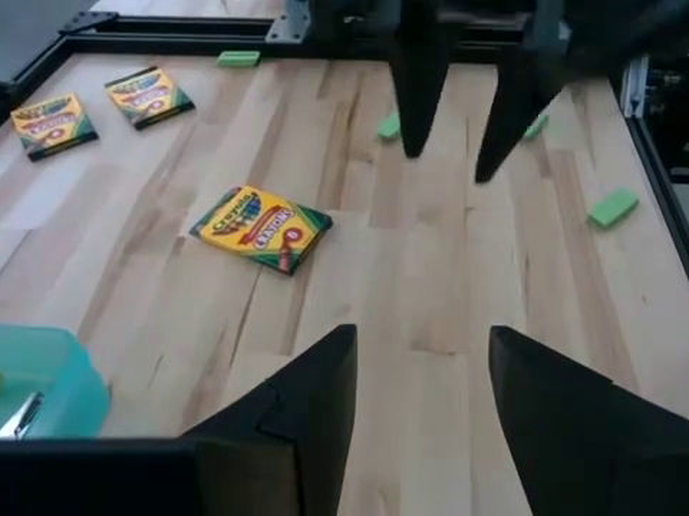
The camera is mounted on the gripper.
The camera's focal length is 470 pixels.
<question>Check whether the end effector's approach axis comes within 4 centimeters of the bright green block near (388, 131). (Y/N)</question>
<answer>Y</answer>
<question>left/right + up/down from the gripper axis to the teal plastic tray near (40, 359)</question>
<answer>Left 24.4 centimeters; down 11.4 centimeters</answer>
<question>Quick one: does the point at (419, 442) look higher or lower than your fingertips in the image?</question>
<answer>Lower</answer>
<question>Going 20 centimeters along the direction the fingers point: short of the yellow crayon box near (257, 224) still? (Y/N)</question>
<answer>Y</answer>
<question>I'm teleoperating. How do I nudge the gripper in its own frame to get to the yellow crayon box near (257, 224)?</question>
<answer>Left 12.3 centimeters; down 5.5 centimeters; forward 30.9 centimeters</answer>
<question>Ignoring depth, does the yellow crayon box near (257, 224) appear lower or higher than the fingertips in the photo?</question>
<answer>Higher</answer>
